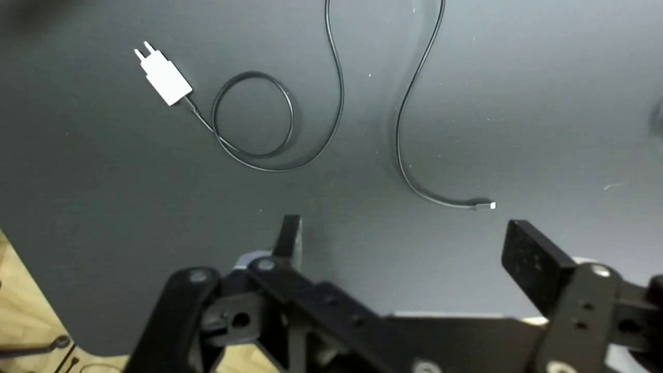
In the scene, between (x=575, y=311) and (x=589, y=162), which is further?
(x=589, y=162)

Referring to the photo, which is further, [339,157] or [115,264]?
[115,264]

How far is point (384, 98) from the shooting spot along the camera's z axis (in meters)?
0.545

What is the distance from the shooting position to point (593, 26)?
1.610 feet

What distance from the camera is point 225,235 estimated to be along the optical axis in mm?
659

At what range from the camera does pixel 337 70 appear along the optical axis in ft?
1.750

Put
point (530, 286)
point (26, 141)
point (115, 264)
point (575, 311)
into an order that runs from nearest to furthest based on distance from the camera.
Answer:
point (575, 311) < point (530, 286) < point (26, 141) < point (115, 264)

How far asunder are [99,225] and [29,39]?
11.95 inches

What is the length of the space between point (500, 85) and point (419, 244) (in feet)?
0.905

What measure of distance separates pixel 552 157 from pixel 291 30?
0.420 m

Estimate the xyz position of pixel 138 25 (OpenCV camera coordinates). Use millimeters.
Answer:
(-271, -225, 526)

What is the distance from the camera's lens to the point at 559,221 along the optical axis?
605mm

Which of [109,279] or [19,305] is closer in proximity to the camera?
[109,279]

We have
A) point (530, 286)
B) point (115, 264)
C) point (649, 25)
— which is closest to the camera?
point (530, 286)

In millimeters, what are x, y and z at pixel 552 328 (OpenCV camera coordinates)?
(48, 30, 83)

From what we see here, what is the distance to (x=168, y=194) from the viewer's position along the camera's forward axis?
632 millimetres

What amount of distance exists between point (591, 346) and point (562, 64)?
54.2 cm

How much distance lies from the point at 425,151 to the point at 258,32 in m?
0.293

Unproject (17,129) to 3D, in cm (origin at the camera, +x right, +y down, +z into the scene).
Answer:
(-49.9, -9.2, 60.0)

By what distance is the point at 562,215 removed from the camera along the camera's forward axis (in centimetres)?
60.2

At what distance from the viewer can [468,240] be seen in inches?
24.85

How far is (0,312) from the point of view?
1.756 metres

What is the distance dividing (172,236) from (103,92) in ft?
0.837
